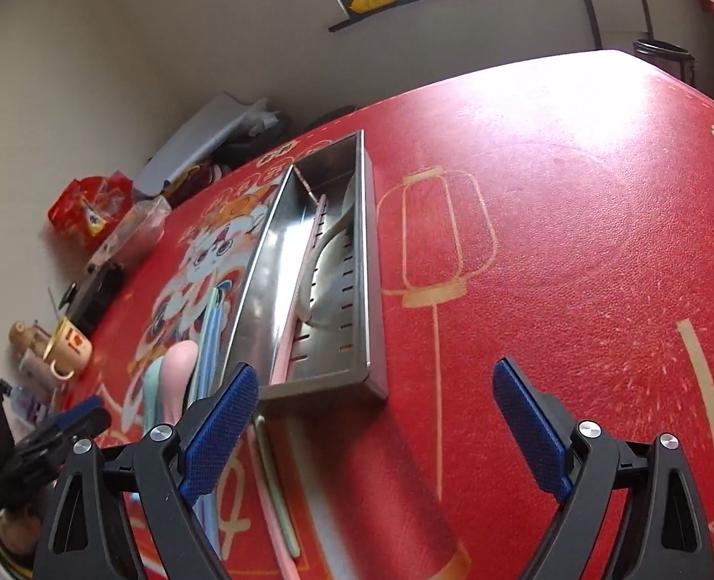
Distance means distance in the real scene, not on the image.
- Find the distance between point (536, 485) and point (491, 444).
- about 0.028m
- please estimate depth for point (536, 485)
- about 0.096m
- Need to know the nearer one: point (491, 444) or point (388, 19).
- point (491, 444)
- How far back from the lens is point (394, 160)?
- about 0.319m
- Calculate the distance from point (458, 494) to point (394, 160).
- about 0.308m
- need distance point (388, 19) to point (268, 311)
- about 1.192m
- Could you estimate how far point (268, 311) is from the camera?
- about 0.221m
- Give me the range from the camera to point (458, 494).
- about 0.109m
